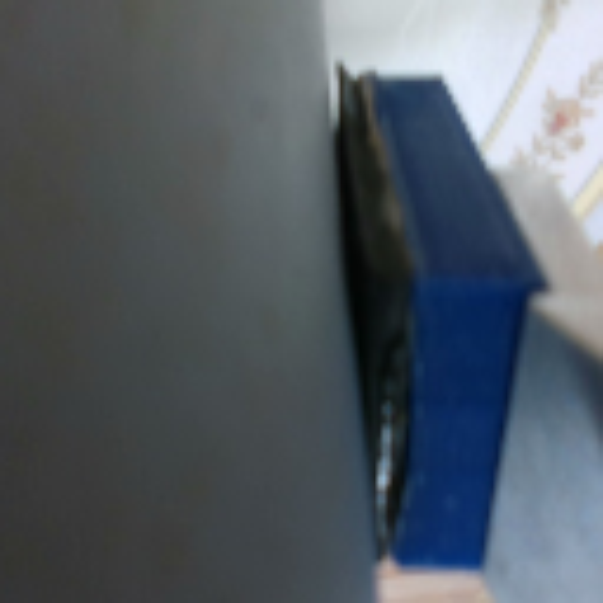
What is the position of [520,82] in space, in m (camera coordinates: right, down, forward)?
(0.145, -0.108, 0.389)

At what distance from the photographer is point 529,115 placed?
0.398m

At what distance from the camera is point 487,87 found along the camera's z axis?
0.392m

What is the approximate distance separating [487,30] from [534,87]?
45mm

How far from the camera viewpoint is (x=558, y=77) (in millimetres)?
385

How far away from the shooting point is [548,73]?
38.4 centimetres

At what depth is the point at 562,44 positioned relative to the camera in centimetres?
37.6

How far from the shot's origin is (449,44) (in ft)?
1.238

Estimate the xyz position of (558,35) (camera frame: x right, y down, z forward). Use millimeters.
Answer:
(162, -126, 372)

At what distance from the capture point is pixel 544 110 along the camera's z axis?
0.397 metres

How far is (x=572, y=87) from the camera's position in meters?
0.388

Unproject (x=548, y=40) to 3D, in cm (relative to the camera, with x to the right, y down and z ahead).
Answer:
(15.8, -12.5, 37.6)

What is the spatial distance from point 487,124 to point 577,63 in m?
0.061

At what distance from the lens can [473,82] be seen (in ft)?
1.281
